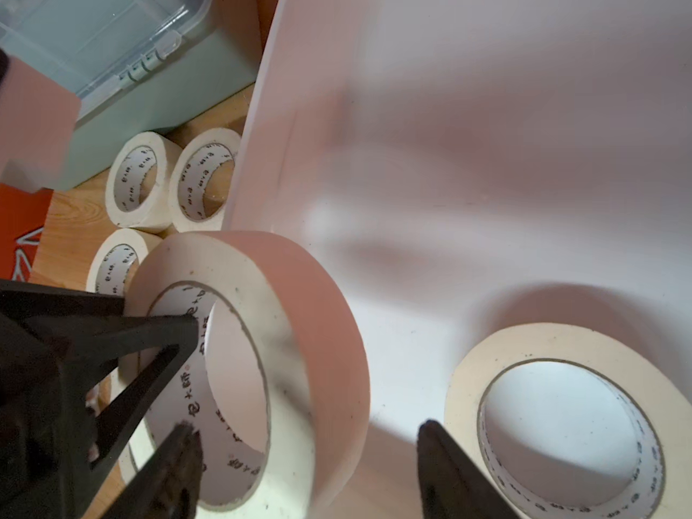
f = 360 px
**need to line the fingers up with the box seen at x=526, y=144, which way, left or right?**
Right.

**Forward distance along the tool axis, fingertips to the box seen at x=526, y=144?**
Roughly 0.206 meters.

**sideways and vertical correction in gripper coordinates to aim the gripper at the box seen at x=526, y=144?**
Right: 0.160 meters and up: 0.026 meters.

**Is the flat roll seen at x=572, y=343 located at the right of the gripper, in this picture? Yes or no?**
Yes.

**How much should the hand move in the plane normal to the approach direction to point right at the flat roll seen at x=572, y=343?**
Right: 0.145 meters and down: 0.050 meters.

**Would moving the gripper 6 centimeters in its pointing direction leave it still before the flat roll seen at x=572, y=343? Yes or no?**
Yes.

